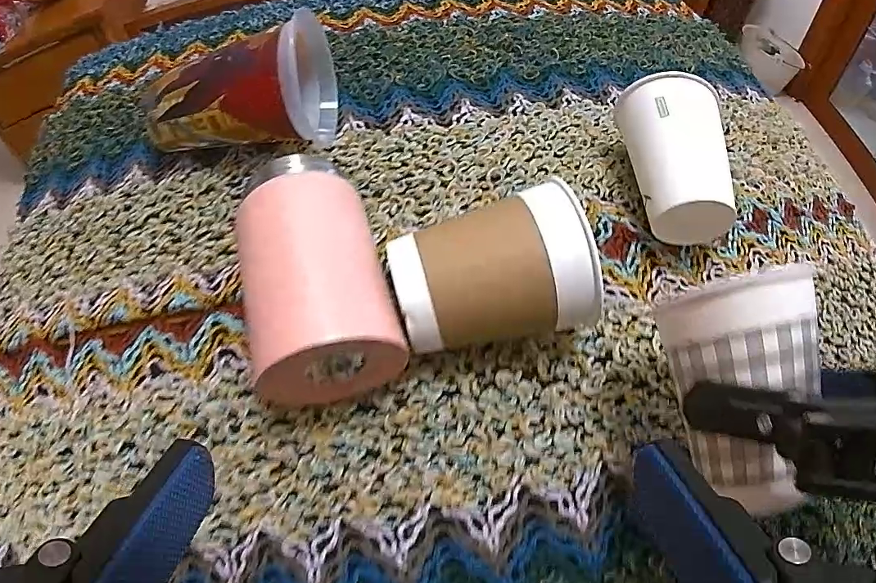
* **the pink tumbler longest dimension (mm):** 114
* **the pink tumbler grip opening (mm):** 58
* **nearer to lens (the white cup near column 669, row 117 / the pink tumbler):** pink tumbler
